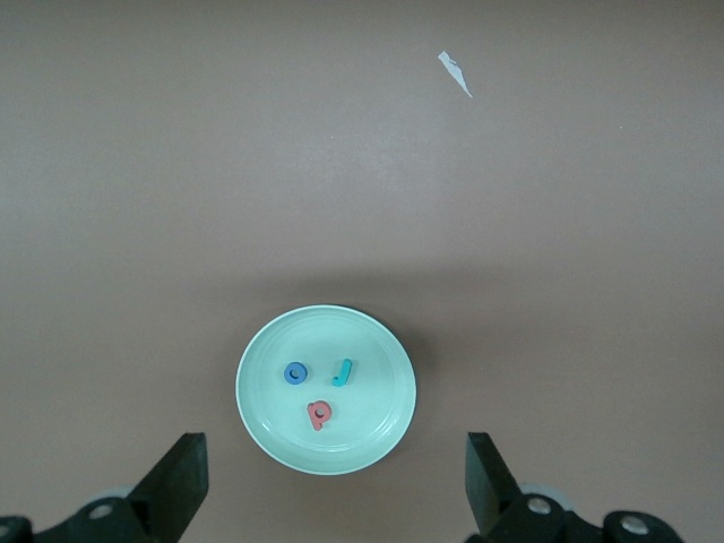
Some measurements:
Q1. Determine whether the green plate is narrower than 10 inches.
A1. Yes

